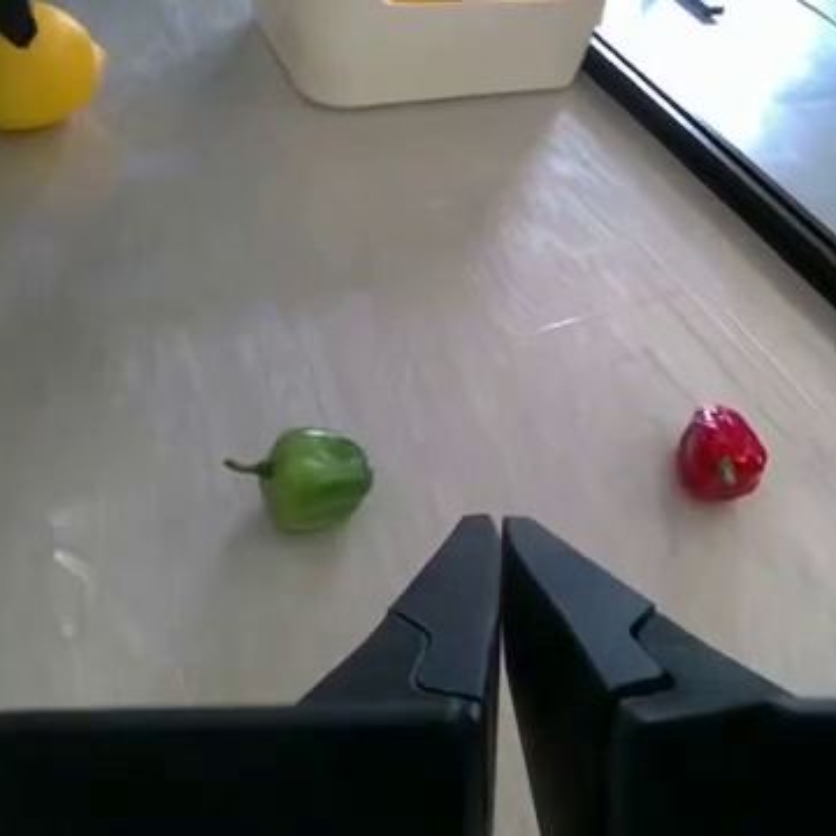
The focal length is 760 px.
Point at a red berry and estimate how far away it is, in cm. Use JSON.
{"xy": [721, 453], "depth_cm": 26.9}
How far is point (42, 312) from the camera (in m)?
0.287
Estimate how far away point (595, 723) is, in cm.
6.5
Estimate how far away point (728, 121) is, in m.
2.294
